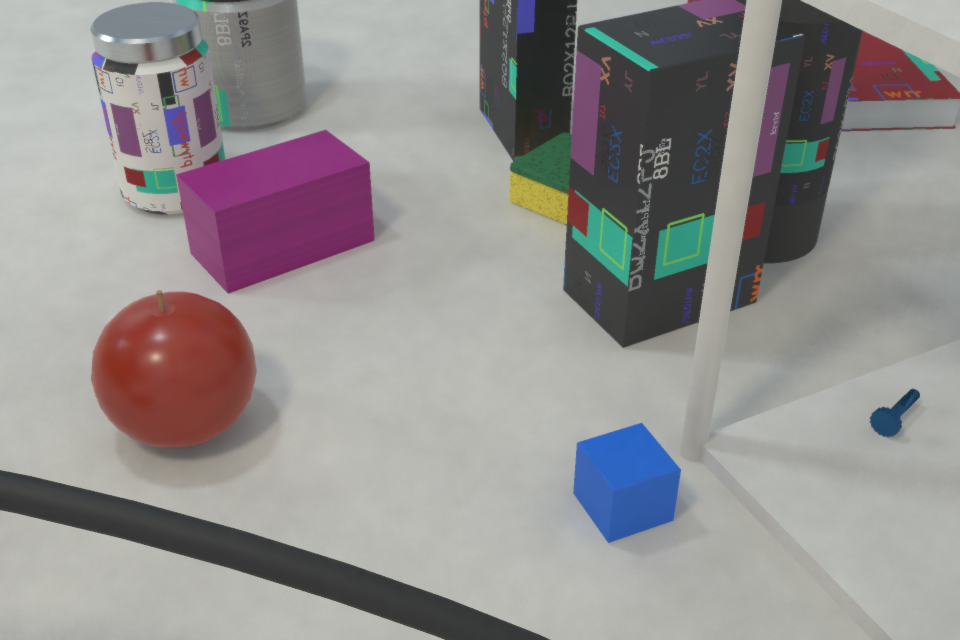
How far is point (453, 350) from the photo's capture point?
0.597 m

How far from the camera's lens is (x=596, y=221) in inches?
23.03

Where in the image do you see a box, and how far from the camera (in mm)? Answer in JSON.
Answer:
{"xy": [664, 163], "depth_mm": 538}

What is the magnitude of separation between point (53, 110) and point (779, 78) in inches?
21.79

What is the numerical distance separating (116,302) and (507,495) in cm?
26.9

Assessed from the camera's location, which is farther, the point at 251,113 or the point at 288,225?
the point at 251,113

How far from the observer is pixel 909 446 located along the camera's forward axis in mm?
522

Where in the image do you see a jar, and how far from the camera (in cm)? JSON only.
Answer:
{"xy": [156, 99], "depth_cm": 65.8}

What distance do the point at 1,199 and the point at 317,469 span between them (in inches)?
13.68

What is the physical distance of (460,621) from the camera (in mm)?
290

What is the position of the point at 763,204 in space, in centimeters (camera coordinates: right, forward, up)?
(15.1, 58.9, 6.2)

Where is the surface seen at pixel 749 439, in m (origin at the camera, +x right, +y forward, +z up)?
(0.128, 0.525, -0.057)

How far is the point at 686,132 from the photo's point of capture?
534 mm

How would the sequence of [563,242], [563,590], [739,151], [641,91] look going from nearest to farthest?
[739,151]
[563,590]
[641,91]
[563,242]

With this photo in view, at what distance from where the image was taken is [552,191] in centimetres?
69.3

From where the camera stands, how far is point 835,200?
2.386 ft

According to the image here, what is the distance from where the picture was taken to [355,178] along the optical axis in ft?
2.143

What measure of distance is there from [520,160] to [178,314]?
28.1 centimetres

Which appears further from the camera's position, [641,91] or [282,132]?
[282,132]
